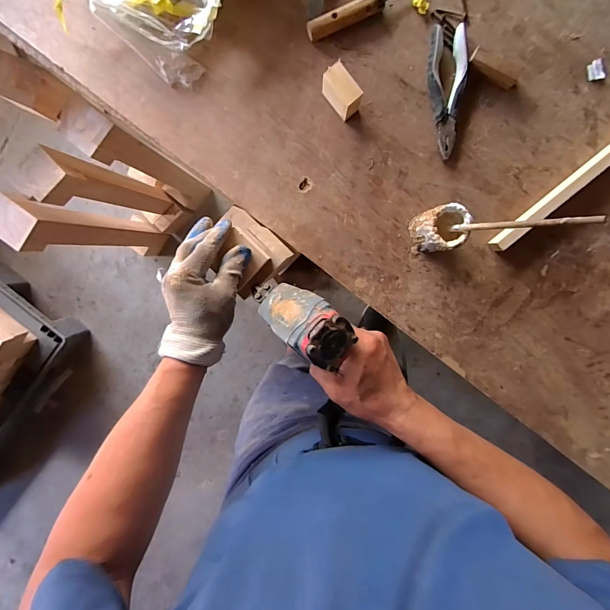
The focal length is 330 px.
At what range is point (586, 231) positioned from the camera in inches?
21.72

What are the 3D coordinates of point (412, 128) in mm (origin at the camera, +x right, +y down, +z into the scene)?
(178, -294, 545)

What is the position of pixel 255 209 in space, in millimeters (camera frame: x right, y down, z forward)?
(-85, -165, 566)

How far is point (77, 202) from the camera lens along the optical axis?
1275 millimetres

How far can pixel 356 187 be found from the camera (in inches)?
22.33

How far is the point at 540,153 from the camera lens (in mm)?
541

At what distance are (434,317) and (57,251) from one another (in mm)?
1435

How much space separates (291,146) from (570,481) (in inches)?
60.20

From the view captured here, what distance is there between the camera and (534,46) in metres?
0.511

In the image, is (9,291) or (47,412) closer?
(9,291)

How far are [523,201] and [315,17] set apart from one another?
0.445 m

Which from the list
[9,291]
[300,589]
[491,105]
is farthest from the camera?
[9,291]

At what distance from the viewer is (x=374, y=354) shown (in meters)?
0.358

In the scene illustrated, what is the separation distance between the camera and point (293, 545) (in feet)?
0.812

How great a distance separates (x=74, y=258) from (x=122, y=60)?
102.7 centimetres

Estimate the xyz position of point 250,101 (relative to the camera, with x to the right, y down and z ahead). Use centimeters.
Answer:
(-9.1, -34.0, 54.3)

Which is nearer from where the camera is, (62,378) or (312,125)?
(312,125)

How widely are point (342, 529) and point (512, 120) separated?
0.627 m

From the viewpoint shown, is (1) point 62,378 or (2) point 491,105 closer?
(2) point 491,105

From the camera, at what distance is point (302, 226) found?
575mm

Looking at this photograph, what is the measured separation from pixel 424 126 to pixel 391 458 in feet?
1.647

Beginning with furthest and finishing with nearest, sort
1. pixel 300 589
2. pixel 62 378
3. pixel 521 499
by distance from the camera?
pixel 62 378, pixel 521 499, pixel 300 589

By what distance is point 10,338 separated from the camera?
1105 millimetres
